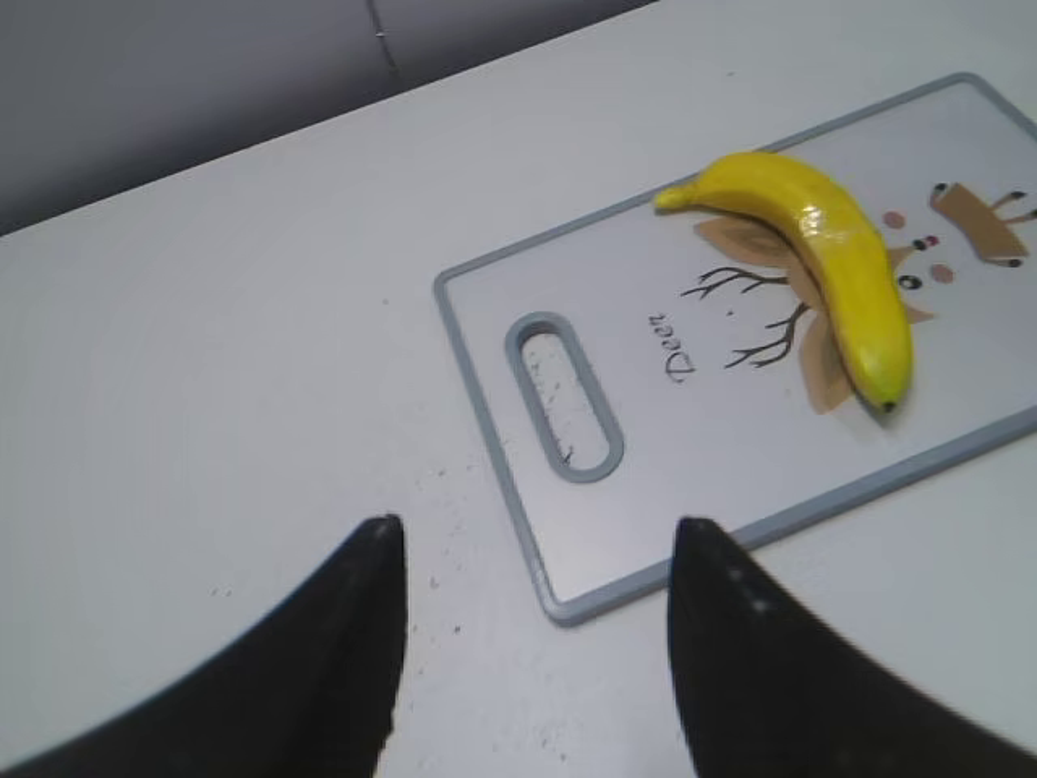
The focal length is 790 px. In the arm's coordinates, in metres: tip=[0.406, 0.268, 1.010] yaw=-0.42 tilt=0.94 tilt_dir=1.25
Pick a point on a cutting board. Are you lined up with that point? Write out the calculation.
Cutting board: pixel (653, 373)
Where the gripper would land if lowered vertically: (602, 774)
Gap right in the image: about 0.035 m
Gap up in the image: about 0.181 m
Image right, in the arm's axes = (cos(yaw), sin(yaw)) = (cos(-0.42), sin(-0.42)) = (0.913, -0.408)
Image up, in the arm's axes = (-sin(yaw), cos(yaw)) = (0.408, 0.913)
Move = gap right * image right + gap up * image up = 0.035 * (0.913, -0.408) + 0.181 * (0.408, 0.913) = (0.106, 0.151) m
Goal = tip + move = (0.406, 0.268) + (0.106, 0.151) = (0.512, 0.419) m
Length of the move = sqrt(0.106^2 + 0.151^2) = 0.184 m
Lined up (within 0.02 m)? 0.184 >= 0.02, so no
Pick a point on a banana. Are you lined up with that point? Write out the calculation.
Banana: pixel (768, 187)
Where the gripper would land if lowered vertically: (602, 774)
Gap right in the image: about 0.100 m
Gap up in the image: about 0.269 m
Image right, in the arm's axes = (cos(yaw), sin(yaw)) = (cos(-0.42), sin(-0.42)) = (0.913, -0.408)
Image up, in the arm's axes = (-sin(yaw), cos(yaw)) = (0.408, 0.913)
Move = gap right * image right + gap up * image up = 0.100 * (0.913, -0.408) + 0.269 * (0.408, 0.913) = (0.201, 0.205) m
Goal = tip + move = (0.406, 0.268) + (0.201, 0.205) = (0.607, 0.473) m
Length of the move = sqrt(0.201^2 + 0.205^2) = 0.287 m
Lined up (within 0.02 m)? 0.287 >= 0.02, so no
